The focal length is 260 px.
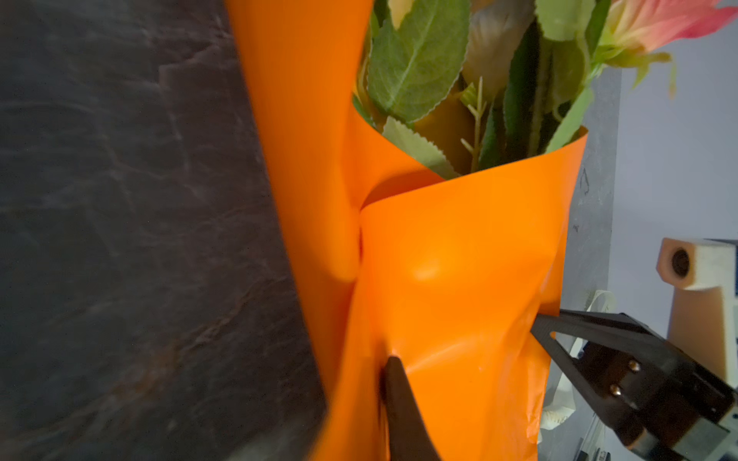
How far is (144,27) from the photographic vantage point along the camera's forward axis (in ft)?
0.214

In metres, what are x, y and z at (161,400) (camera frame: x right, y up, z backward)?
(-0.059, -0.045, -0.072)

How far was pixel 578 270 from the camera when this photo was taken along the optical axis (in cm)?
34.7

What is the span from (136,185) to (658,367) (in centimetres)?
29.3

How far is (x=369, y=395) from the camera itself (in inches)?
3.09

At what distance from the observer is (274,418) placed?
93 mm

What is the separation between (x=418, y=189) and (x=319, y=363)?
2.89 inches

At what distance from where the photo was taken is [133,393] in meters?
0.068

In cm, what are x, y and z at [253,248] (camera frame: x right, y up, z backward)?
(-3.9, -0.7, -8.5)

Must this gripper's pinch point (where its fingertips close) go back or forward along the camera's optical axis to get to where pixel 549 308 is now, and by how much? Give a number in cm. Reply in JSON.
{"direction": "forward", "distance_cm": 11.2}

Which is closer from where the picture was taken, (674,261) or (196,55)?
(196,55)

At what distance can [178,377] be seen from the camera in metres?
0.074

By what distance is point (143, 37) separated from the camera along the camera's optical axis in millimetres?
65

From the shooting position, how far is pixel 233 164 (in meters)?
0.080

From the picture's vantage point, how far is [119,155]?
64 millimetres

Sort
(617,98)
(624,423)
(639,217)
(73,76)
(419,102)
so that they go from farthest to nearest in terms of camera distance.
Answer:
(639,217) → (617,98) → (624,423) → (419,102) → (73,76)

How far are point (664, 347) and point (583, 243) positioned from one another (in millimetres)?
217

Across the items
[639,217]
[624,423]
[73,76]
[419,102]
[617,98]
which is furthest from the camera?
[639,217]

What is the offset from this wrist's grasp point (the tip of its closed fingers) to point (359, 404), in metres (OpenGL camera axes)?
(-0.003, 0.005, 0.023)

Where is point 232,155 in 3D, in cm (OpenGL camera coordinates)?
(-4.3, 2.1, -7.9)

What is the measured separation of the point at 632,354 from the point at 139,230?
280 mm

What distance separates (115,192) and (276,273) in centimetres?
4.6

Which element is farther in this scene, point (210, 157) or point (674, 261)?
point (674, 261)

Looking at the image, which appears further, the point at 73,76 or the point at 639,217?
the point at 639,217

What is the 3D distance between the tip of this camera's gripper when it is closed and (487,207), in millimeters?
75

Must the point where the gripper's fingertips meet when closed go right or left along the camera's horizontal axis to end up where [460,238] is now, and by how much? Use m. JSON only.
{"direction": "right", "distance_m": 0.036}
